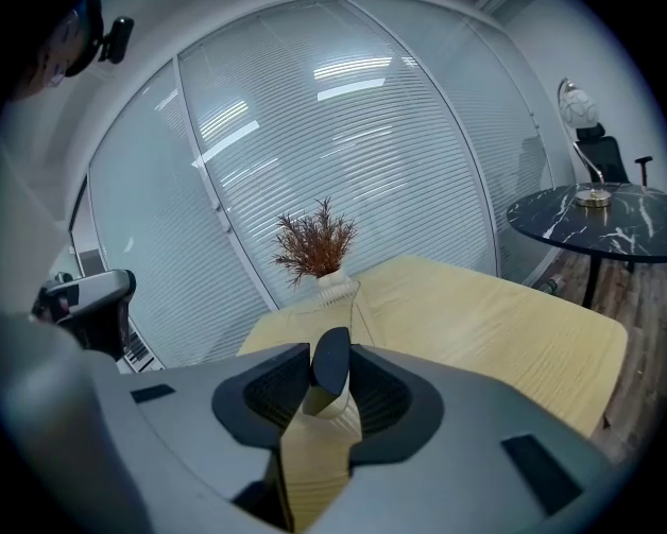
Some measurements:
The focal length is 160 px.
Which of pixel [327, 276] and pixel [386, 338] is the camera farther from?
pixel [327, 276]
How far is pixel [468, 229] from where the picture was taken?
around 0.598 metres
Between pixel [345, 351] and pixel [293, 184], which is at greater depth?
pixel [293, 184]
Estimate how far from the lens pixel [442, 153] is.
around 0.509 metres
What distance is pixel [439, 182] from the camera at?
around 0.542 metres
